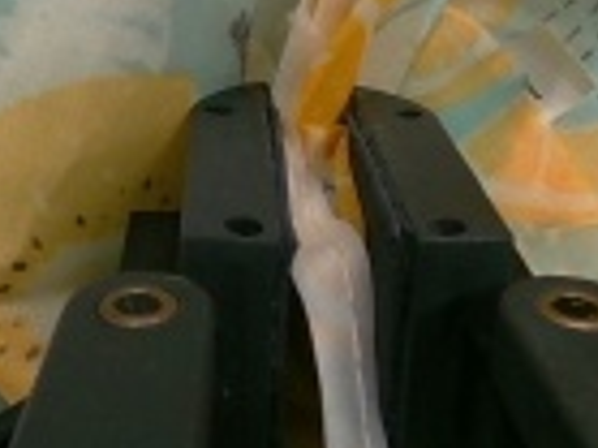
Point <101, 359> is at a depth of 2.5 in.
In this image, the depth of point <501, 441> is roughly 2.9 in.
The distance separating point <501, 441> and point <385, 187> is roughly 0.9 in.
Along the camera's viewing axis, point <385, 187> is 3.3 in out.
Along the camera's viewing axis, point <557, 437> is 2.4 in out.
